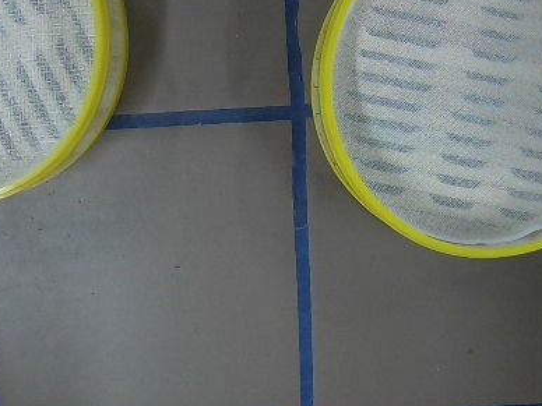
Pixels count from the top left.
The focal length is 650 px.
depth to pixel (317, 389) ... 50cm
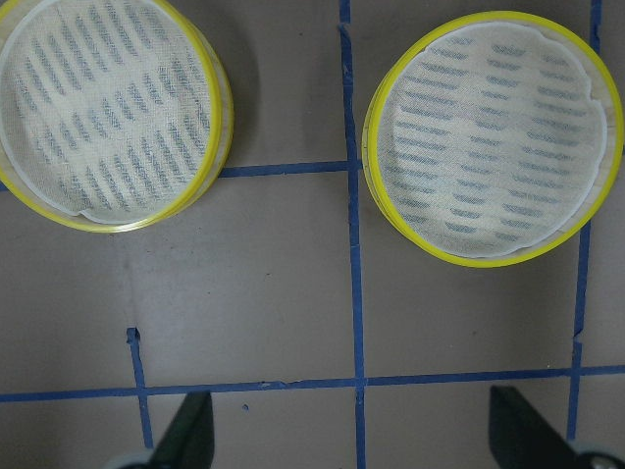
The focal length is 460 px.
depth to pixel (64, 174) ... 44cm
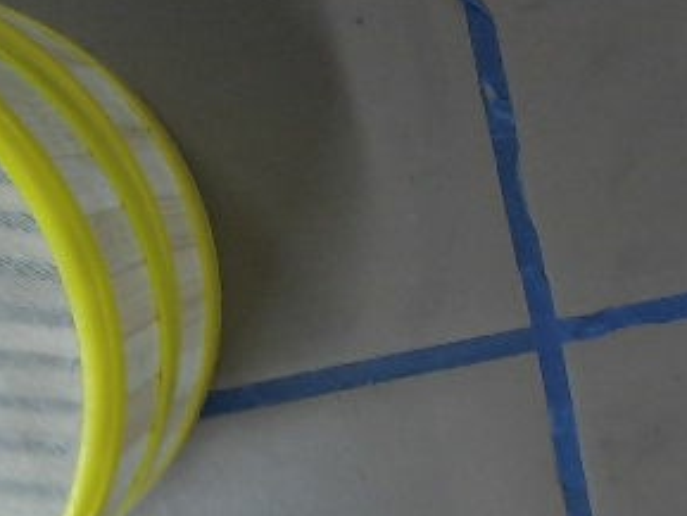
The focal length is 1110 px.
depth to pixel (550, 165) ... 41cm
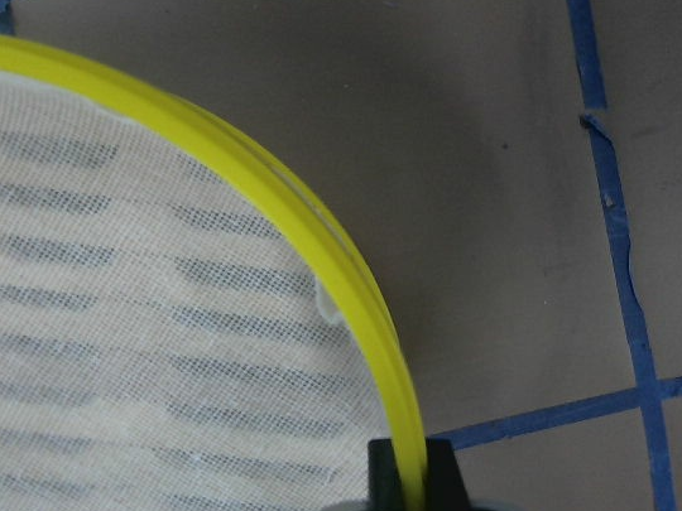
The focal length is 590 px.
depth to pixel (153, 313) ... 16cm
